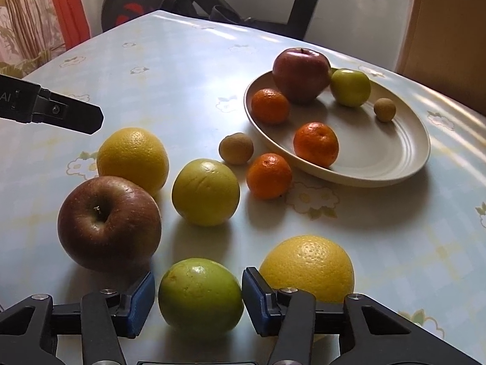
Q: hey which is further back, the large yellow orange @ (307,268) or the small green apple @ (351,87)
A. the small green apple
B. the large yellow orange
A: A.
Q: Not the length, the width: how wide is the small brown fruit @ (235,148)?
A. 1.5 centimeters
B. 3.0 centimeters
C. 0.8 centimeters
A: B.
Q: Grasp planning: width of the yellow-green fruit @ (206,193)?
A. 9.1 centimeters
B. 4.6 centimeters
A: B.
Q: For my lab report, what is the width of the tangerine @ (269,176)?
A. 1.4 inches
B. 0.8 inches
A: A.
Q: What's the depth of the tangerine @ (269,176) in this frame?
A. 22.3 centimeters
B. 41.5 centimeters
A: A.
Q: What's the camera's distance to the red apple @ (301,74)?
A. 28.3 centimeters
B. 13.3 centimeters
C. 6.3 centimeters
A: A.
